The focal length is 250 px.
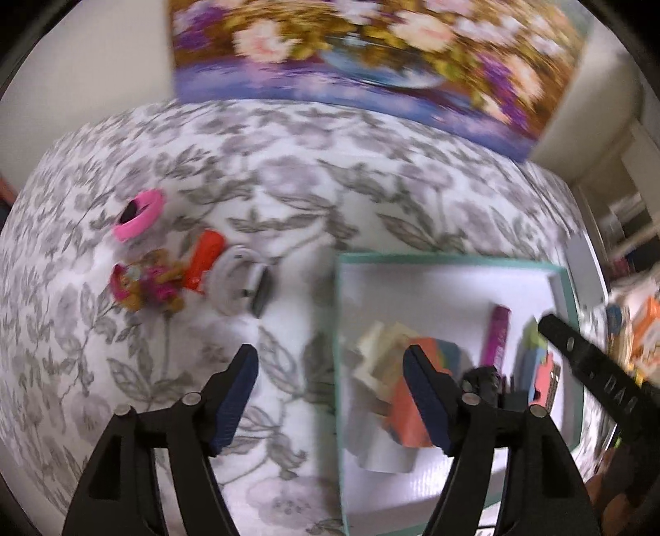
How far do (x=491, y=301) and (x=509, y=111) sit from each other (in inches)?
11.45

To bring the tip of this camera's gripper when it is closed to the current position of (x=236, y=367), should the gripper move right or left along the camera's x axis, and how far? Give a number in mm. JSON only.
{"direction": "left", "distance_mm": 35}

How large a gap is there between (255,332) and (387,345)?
0.098 metres

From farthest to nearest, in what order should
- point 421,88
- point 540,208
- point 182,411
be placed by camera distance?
1. point 540,208
2. point 421,88
3. point 182,411

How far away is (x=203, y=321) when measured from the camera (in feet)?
0.601

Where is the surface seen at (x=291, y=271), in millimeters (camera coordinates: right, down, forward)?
(-31, -10, 204)

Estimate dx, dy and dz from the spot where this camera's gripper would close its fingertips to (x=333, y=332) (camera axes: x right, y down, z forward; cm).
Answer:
(0.4, 0.2, 6.1)

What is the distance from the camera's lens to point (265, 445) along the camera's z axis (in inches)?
6.20

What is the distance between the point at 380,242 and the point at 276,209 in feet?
0.329

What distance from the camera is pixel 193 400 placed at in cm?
6.9

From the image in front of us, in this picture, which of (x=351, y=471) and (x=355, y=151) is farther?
(x=355, y=151)

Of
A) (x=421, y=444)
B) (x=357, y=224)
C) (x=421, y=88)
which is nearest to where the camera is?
(x=421, y=444)

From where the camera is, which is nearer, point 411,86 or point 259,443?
point 259,443

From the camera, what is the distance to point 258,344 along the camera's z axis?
0.183 metres

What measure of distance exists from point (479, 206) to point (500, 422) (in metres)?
0.265

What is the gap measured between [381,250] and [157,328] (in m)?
0.208

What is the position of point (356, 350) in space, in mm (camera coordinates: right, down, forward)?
(20, 51, 186)

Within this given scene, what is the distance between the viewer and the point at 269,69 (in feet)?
0.804

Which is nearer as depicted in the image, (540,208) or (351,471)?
(351,471)

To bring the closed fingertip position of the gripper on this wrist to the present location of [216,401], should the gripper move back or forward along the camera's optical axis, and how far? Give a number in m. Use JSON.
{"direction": "back", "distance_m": 0.060}

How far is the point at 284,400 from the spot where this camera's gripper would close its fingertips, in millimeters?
73

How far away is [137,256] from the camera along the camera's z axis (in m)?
0.195

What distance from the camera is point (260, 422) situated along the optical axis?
6.43 inches

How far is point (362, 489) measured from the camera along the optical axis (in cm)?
14.9

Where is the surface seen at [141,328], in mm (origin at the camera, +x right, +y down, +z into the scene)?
(-163, 39, 174)

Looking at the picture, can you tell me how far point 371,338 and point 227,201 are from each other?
0.181m

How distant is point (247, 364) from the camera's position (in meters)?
0.095
